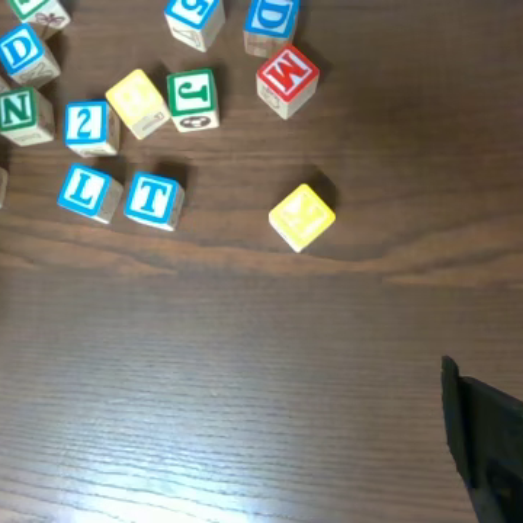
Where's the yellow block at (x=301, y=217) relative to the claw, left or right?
right
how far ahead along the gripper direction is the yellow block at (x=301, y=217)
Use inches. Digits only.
8.1
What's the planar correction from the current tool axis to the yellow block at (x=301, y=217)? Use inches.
2.6 right / 1.0 down
